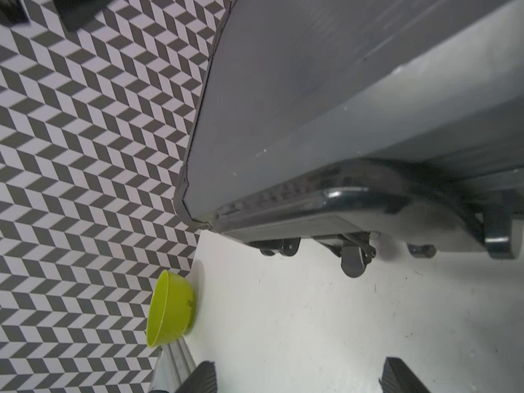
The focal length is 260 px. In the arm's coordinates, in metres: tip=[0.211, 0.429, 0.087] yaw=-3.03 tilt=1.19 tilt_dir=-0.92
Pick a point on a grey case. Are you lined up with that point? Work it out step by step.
Grey case: at (336, 84)
Going straight down, the gripper lands at: (404, 367)
Gap right in the image ≈ 0.050 m, after correcting for the viewing angle (in raw pixels, the point is left of the landing spot)
Gap up in the image ≈ 0.077 m
Image right, in the arm's axes = (cos(yaw), sin(yaw)) = (cos(-3.03), sin(-3.03)) = (-0.994, -0.111)
Image up, in the arm's axes = (-sin(yaw), cos(yaw)) = (0.111, -0.994)
Move = gap right × image right + gap up × image up = 0.050 × (-0.994, -0.111) + 0.077 × (0.111, -0.994) = (-0.041, -0.082) m
Goal = tip + move = (0.211, 0.429) + (-0.041, -0.082) = (0.170, 0.347) m
Length of the move = √((-0.041)² + (-0.082)²) = 0.092 m
Lined up (within 0.02 m)? 0.092 ≥ 0.02, so no
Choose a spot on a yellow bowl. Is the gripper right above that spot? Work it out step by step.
Yellow bowl: at (171, 308)
Going straight down, the gripper lands at: (404, 367)
Gap right in the image ≈ -0.324 m
Gap up in the image ≈ 0.062 m
Image right, in the arm's axes = (cos(yaw), sin(yaw)) = (cos(-3.03), sin(-3.03)) = (-0.994, -0.111)
Image up, in the arm's axes = (-sin(yaw), cos(yaw)) = (0.111, -0.994)
Move = gap right × image right + gap up × image up = -0.324 × (-0.994, -0.111) + 0.062 × (0.111, -0.994) = (0.329, -0.026) m
Goal = tip + move = (0.211, 0.429) + (0.329, -0.026) = (0.540, 0.403) m
Length of the move = √(0.329² + (-0.026)²) = 0.330 m
Lined up (within 0.02 m)? 0.330 ≥ 0.02, so no
